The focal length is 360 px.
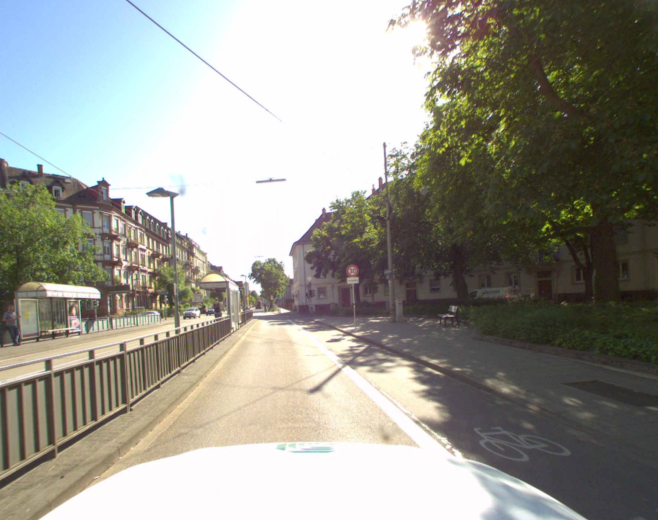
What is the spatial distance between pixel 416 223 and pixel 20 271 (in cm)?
3047

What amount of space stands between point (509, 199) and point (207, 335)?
27.9ft

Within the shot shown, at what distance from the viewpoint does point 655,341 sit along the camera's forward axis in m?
6.56

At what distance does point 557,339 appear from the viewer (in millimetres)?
8272

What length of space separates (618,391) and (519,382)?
1.25 m

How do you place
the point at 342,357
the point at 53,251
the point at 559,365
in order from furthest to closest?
the point at 53,251 > the point at 342,357 > the point at 559,365

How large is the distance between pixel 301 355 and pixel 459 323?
836cm

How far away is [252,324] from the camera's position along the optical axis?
83.1ft

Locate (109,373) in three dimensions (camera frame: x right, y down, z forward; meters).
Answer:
(-2.72, 1.38, 4.10)

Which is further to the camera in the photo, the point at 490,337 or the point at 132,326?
the point at 132,326

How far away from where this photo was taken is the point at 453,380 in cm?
655

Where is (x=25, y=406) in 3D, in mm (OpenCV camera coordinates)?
(-2594, 1229, 2740)

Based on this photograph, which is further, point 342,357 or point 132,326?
point 132,326

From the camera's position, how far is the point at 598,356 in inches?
277

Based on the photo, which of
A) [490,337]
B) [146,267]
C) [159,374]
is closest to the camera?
[159,374]

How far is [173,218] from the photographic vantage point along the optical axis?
8106mm

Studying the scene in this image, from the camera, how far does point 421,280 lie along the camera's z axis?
1840 inches

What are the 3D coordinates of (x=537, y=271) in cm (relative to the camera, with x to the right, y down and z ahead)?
(2045, 132, 3767)

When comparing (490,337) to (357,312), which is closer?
(490,337)

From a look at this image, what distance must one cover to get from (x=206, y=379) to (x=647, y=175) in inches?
305

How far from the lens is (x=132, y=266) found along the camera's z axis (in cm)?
5349

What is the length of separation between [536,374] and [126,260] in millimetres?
58401

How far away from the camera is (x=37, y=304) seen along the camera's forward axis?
16.7 m
